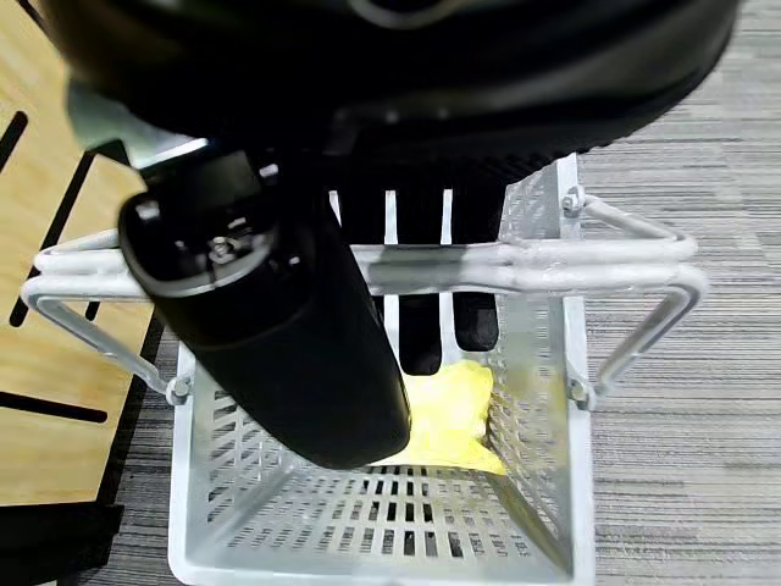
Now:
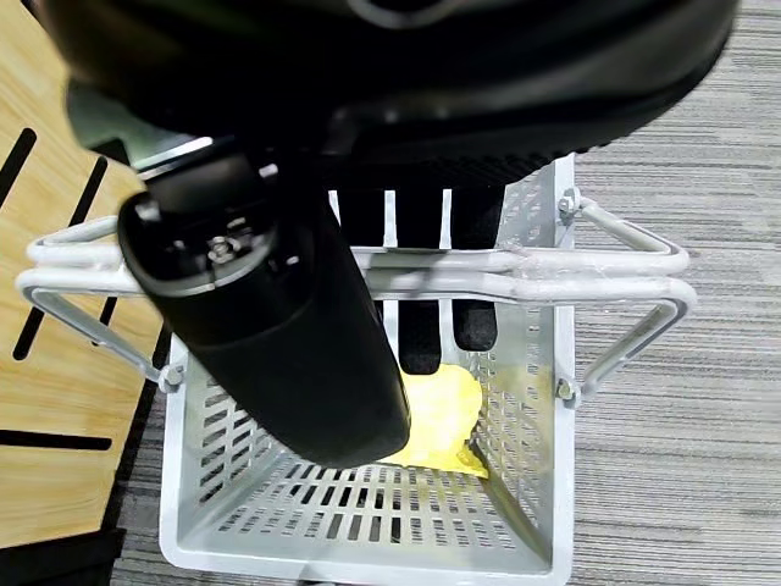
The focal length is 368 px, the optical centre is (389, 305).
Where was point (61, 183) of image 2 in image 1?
[53, 164]
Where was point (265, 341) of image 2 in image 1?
on the gripper
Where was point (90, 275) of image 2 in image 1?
moved
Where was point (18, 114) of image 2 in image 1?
[11, 97]
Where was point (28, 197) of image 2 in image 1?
[21, 176]
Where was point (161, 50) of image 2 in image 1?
on the gripper
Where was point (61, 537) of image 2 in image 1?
[57, 503]
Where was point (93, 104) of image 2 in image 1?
on the gripper
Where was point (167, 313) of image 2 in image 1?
on the gripper
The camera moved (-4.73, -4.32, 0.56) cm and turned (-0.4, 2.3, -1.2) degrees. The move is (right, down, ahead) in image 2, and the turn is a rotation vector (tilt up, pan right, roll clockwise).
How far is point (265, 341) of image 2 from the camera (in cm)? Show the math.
In image 1: it moves with the camera, so can't triangulate
Estimated depth ≈ 6.3 cm
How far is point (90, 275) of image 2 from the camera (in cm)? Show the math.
In image 1: it moved, so can't triangulate
Estimated depth ≈ 12.3 cm
